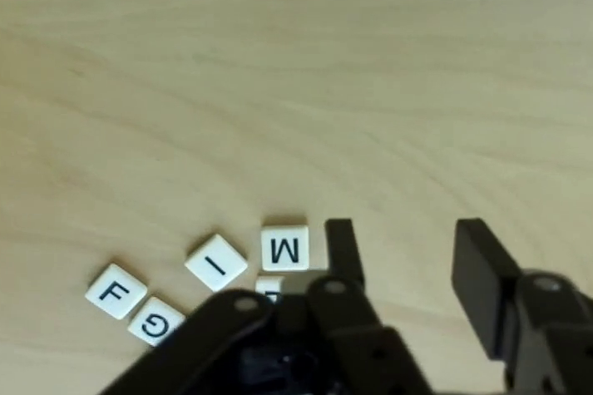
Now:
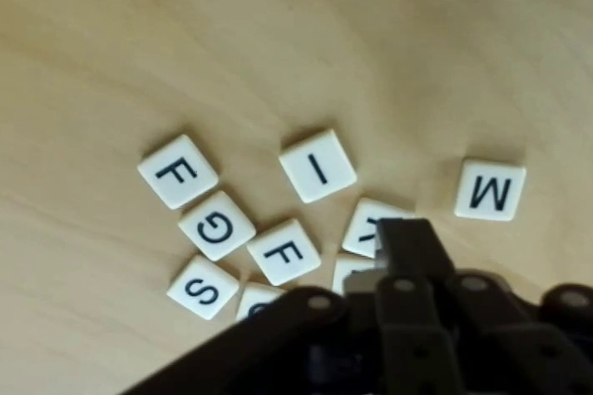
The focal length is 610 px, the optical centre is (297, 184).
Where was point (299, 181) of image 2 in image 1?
[205, 277]
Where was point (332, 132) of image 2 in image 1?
[218, 236]
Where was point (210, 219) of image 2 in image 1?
[149, 319]
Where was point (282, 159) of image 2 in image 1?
[187, 264]
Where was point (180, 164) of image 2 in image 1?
[115, 286]
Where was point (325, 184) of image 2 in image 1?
[224, 274]
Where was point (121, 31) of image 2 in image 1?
[45, 204]
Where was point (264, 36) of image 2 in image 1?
[147, 182]
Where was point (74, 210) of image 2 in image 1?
[51, 337]
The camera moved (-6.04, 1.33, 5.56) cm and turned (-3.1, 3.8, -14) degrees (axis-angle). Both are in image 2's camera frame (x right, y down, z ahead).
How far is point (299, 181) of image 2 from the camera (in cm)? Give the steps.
Same point in image 1: (205, 277)
Lens distortion: small
With the camera's turn undone = (205, 277) rotated by (3.1, -3.8, 14) degrees = (148, 215)
Disparity in x = 148 - 299 = -151 px
Pixels from centre = 148 - 297 = -149 px
Depth = (focal length * move right - pixels from centre * move ahead) / disparity = (610 * (-6.04) - (-149) * 5.56) / (-151) = (-3684.4 - (-828.44)) / (-151) = -2855.96 / (-151) = 18.9 cm
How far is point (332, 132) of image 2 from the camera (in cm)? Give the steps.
Same point in image 1: (218, 236)
Lens distortion: small
With the camera's turn undone = (218, 236) rotated by (3.1, -3.8, 14) degrees = (171, 178)
Disparity in x = 171 - 332 = -161 px
Pixels from centre = 171 - 297 = -126 px
Depth = (focal length * move right - pixels from centre * move ahead) / disparity = (610 * (-6.04) - (-126) * 5.56) / (-161) = (-3684.4 - (-700.56)) / (-161) = -2983.84 / (-161) = 18.5 cm
